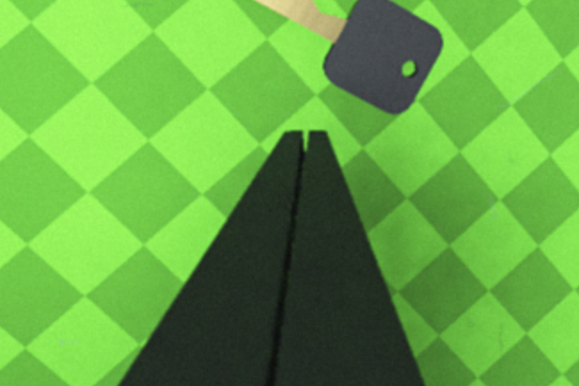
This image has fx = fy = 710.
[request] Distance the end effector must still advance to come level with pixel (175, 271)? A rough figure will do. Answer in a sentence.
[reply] Ignoring sideways offset, pixel (175, 271) is ahead of the fingertips along the gripper's axis by 31 millimeters.
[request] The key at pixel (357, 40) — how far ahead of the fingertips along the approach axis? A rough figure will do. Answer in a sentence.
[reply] Depth-wise, along the approach, the key at pixel (357, 40) lies in front of the fingers by 56 millimeters.
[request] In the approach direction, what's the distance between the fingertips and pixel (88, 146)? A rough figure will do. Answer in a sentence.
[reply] The along-axis distance from the fingertips to pixel (88, 146) works out to 39 millimeters.
